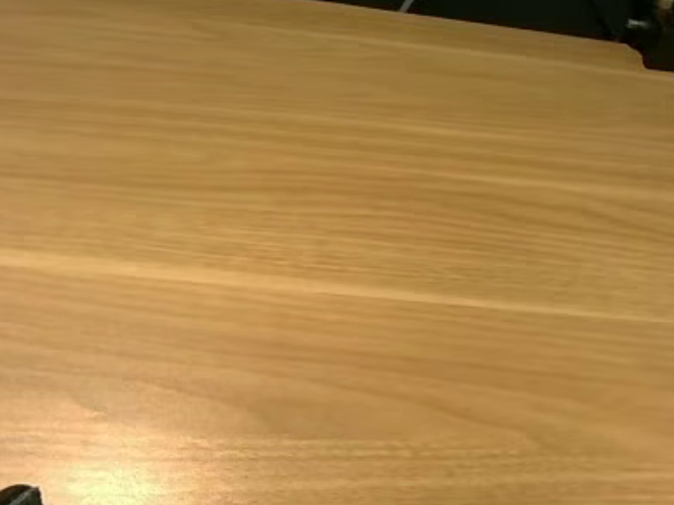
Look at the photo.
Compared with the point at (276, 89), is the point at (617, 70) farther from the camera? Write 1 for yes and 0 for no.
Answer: 1
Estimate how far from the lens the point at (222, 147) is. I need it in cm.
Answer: Seen from the camera, the point at (222, 147) lies at a depth of 39.4 centimeters.
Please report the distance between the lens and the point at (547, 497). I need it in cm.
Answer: The distance between the lens and the point at (547, 497) is 23.9 centimeters.
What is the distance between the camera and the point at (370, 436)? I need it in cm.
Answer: From the viewpoint of this photo, the point at (370, 436) is 25.2 centimeters away.
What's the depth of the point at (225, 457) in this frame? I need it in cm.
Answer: From the lens, the point at (225, 457) is about 23.9 centimeters away.
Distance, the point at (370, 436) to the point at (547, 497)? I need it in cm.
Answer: Taking depth into account, the point at (370, 436) and the point at (547, 497) are 6.8 centimeters apart.
